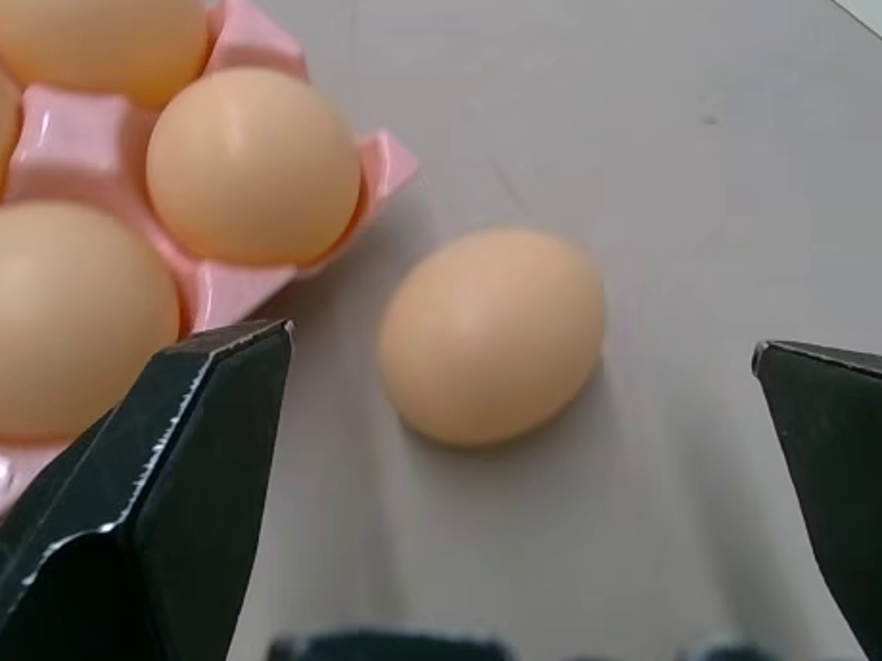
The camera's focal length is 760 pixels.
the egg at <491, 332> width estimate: 45 mm
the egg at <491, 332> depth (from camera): 133 mm
